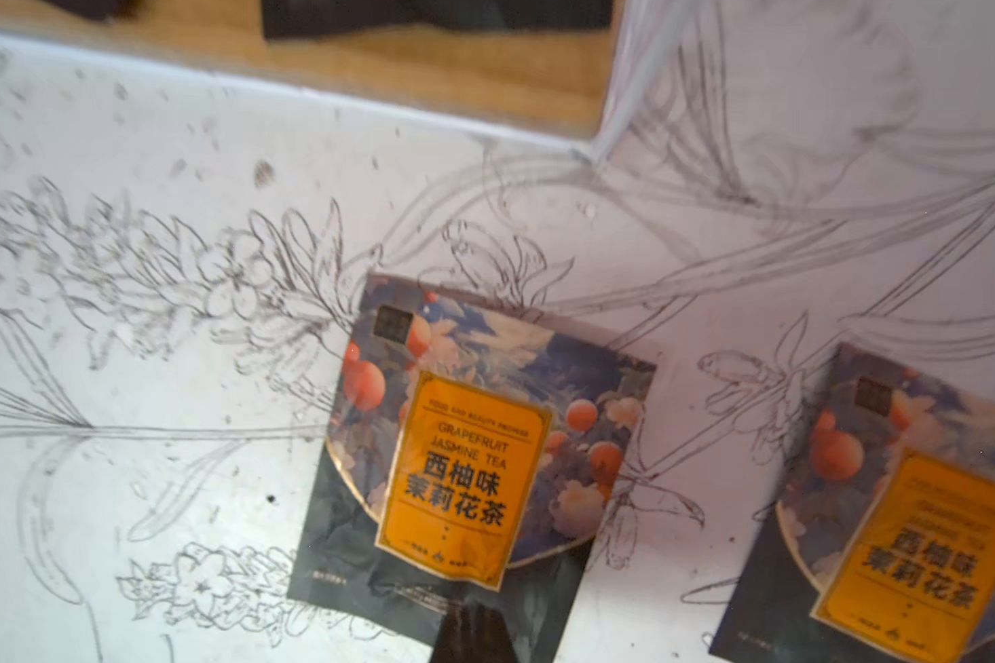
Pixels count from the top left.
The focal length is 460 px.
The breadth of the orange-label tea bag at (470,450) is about 4 centimeters.
